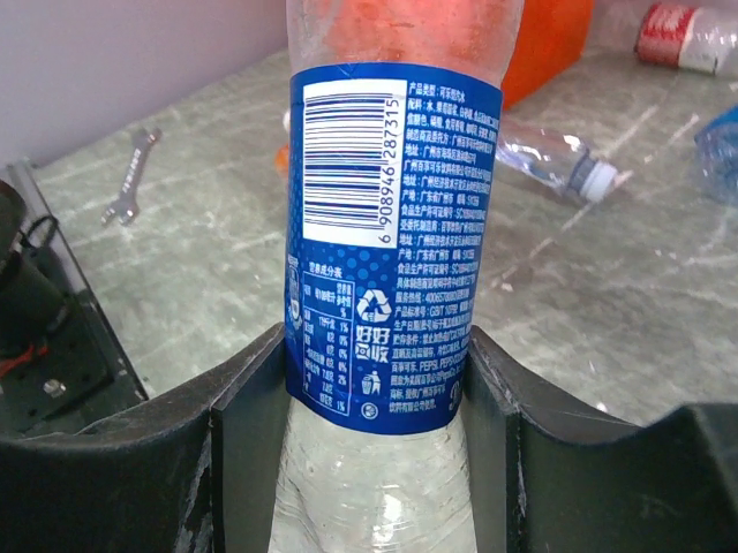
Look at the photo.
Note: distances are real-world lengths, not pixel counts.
line length the point at column 592, row 235 to the point at column 703, row 249 - 8.2 cm.
proximity winner the point at column 703, row 249 vs the point at column 142, row 440 - The point at column 142, row 440.
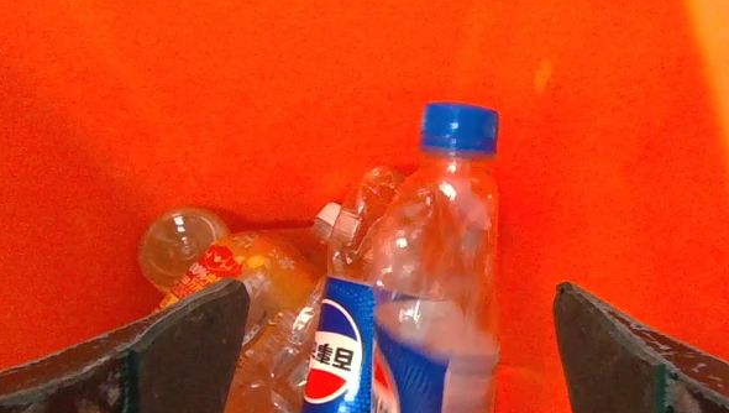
line length the point at column 203, row 22 to the point at column 681, row 136 - 20.8 cm.
proximity winner the point at column 203, row 22 vs the point at column 591, row 411 - The point at column 591, row 411.
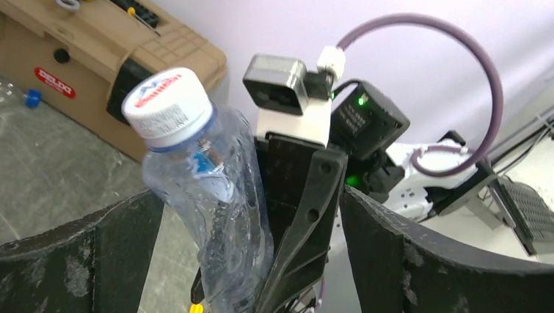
line length the point at column 49, row 270 to the point at column 74, row 148 - 57.6 cm.
proximity winner the point at column 76, row 182 vs the point at column 362, row 116 - The point at column 362, row 116.
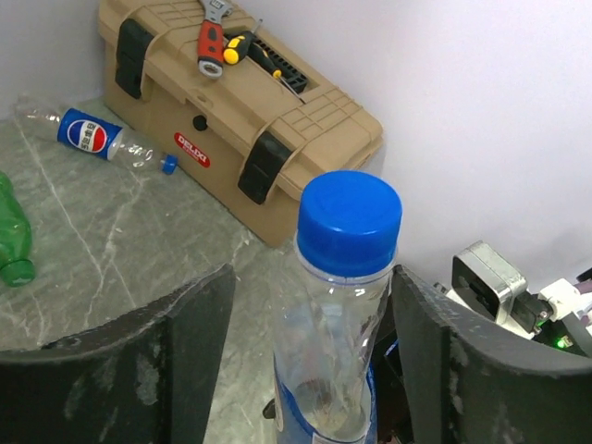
line length the point at column 413, row 228 to the point at column 17, row 318 - 64.2 cm.
proximity winner the point at column 418, row 360 vs the point at column 125, row 359 - The point at column 125, row 359.
